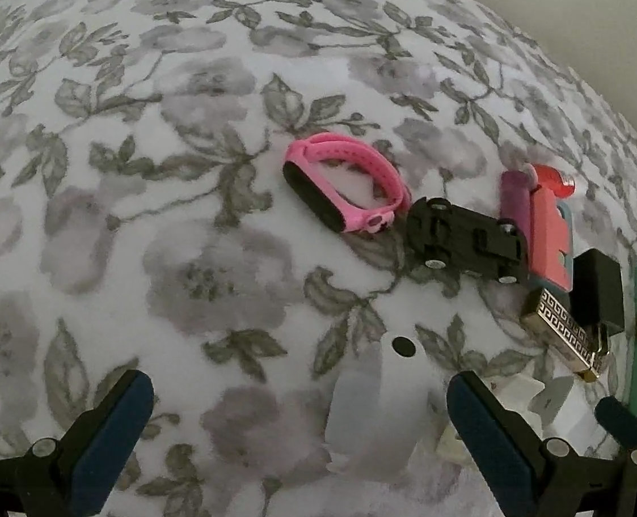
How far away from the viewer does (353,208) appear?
0.547ft

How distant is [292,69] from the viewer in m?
0.211

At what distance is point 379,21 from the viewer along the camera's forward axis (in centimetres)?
26.8

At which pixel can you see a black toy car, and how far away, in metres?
(465, 239), 0.168 metres

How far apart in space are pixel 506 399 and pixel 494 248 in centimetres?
7.7

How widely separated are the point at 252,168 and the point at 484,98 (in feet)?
0.685

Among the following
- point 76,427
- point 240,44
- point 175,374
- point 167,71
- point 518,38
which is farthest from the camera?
point 518,38

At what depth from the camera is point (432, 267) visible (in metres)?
0.167

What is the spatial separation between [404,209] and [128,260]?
145 mm

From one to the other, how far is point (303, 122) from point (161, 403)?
173 millimetres

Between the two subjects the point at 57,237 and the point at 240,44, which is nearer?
the point at 57,237

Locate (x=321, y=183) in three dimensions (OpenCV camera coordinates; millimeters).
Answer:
(2, -36, 166)

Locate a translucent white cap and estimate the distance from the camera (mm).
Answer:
(376, 415), 107 mm

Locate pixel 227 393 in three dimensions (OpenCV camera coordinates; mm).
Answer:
(-40, 59, 142)

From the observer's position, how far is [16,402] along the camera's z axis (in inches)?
4.49

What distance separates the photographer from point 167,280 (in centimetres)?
15.4

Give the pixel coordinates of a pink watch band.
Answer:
(344, 189)

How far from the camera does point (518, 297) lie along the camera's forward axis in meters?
0.190

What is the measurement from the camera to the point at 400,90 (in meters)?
0.231

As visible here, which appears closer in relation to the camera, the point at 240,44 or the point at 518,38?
the point at 240,44
